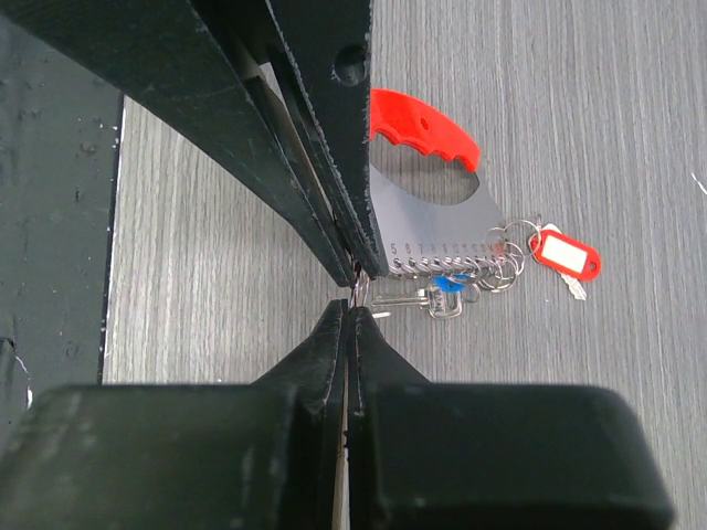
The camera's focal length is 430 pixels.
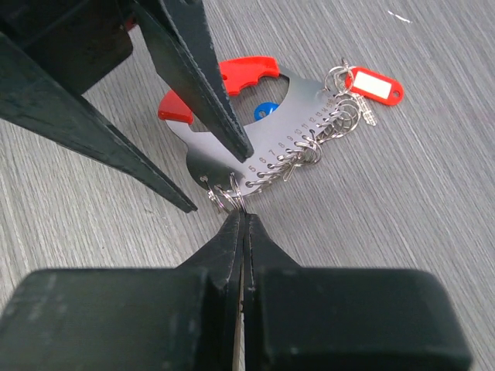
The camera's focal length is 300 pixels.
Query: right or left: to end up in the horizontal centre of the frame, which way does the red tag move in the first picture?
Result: left
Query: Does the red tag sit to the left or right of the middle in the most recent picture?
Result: right
